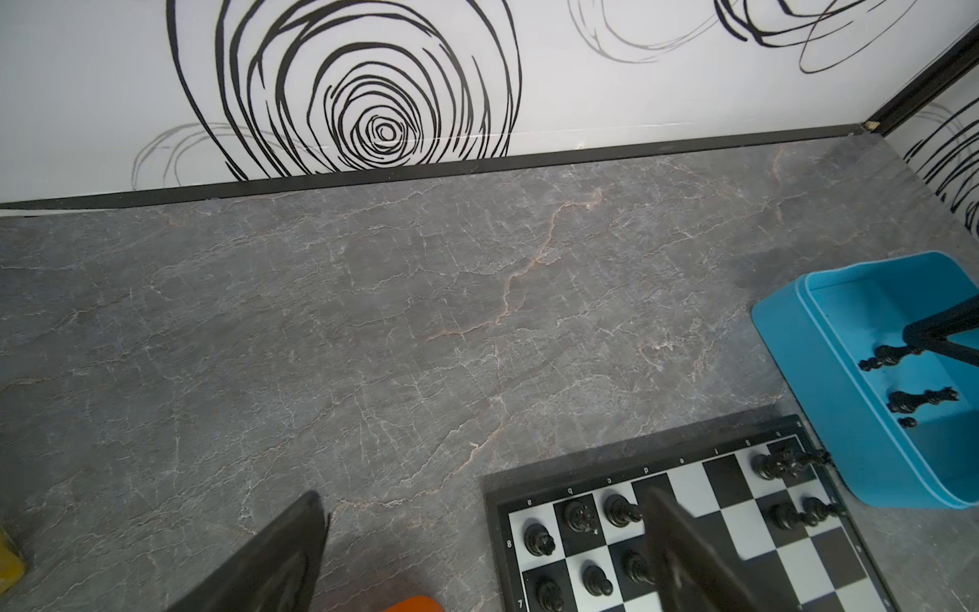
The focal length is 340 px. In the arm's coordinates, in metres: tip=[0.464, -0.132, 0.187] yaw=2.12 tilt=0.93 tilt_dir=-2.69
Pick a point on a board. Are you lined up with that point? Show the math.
Board: pixel (814, 564)
Where the gripper would land, going straight down: (453, 501)
Error right in the image ≈ 0.265 m
Error up in the image ≈ -0.042 m
Image right, in the arm's axes = (cos(yaw), sin(yaw)) = (cos(2.12), sin(2.12)) = (-0.522, 0.853)
Image up, in the arm's axes = (-sin(yaw), cos(yaw)) = (-0.853, -0.522)
Move = error right × image right + error up × image up = 0.265 × (-0.522, 0.853) + (-0.042) × (-0.853, -0.522) = (-0.103, 0.248) m
New position = tip + move = (0.464, -0.132) + (-0.103, 0.248) = (0.361, 0.116) m
Distance to move = √((-0.103)² + 0.248²) = 0.269 m
Lined up (within 0.02 m)? 0.269 ≥ 0.02, so no
